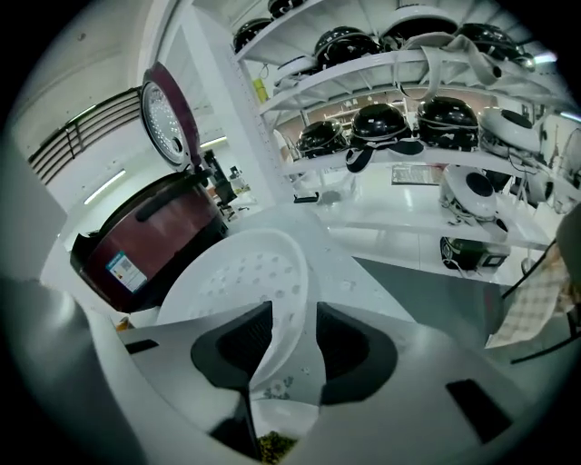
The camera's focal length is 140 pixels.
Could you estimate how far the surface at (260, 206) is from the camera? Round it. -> 1.11 m.
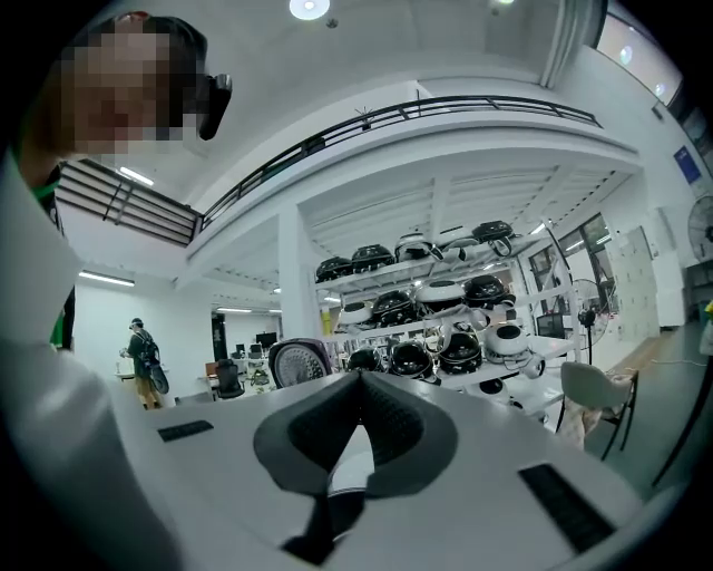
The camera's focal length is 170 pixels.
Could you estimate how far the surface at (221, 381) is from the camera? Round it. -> 2.81 m.
